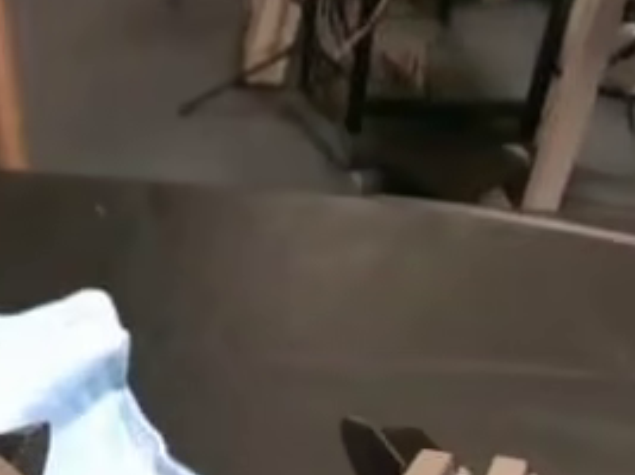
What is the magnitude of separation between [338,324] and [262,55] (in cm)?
212.7

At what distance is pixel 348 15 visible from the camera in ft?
7.34

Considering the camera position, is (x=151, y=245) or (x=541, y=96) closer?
(x=151, y=245)

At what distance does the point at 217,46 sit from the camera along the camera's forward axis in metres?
2.77

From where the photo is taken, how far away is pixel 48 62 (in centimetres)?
255.9

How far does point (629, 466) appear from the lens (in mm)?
331

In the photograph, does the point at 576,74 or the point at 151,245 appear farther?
the point at 576,74

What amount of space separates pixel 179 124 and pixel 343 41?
0.52 meters

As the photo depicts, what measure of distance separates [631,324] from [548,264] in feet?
0.17

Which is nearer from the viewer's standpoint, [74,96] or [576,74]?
[576,74]

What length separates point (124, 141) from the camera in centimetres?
215.8

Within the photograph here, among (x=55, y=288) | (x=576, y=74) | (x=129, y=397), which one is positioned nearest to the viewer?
(x=129, y=397)

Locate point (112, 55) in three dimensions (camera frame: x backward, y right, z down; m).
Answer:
(-2.652, -0.709, -0.633)

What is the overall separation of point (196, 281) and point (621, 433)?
197 millimetres

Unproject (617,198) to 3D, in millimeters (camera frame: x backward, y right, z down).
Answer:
(-2118, 725, -96)

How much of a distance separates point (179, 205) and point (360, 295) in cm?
12.1

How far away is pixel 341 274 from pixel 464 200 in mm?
1571

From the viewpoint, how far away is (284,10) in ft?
7.61

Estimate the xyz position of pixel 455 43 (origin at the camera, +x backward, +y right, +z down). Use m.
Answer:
(-2.960, 0.475, -0.692)

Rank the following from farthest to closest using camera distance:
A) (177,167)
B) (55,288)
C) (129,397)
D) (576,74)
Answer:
(177,167), (576,74), (55,288), (129,397)

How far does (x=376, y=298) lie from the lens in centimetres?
39.8

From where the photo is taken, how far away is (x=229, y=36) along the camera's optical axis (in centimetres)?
286.9

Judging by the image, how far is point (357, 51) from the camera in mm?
2095
